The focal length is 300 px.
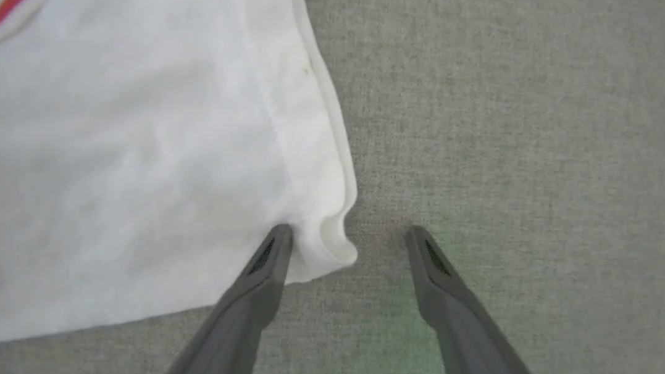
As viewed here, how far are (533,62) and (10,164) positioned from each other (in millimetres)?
175

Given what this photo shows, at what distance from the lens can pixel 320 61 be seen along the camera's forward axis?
10.2cm

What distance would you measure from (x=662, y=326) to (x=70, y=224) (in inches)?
8.59

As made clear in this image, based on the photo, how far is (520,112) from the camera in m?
0.109

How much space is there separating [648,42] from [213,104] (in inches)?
7.04

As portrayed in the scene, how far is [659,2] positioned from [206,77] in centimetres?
19.6

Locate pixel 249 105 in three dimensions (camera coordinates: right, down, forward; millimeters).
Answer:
(-26, -25, 95)

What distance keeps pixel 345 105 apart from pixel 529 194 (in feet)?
0.241

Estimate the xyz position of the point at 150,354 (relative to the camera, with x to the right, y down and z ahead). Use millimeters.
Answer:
(-57, 53, 96)

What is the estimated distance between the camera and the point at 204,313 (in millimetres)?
97

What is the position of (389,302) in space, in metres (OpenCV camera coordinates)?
(0.019, 0.039, 0.101)

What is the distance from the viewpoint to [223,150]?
0.307 ft

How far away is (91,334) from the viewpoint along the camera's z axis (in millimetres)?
94

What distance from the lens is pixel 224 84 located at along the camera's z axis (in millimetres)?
95

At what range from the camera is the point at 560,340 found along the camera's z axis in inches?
4.16

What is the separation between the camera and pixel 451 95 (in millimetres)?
106

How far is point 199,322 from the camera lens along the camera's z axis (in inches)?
3.82
